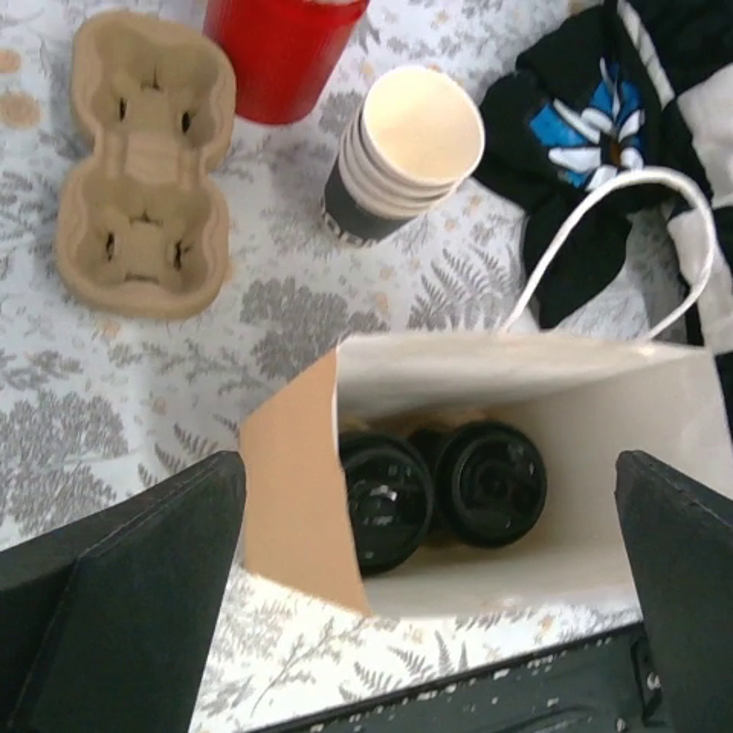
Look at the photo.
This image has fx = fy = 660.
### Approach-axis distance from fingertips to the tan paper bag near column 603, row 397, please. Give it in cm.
Around 18.6 centimetres

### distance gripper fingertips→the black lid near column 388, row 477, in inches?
Around 10.1 inches

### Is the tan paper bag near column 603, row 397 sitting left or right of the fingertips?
Right

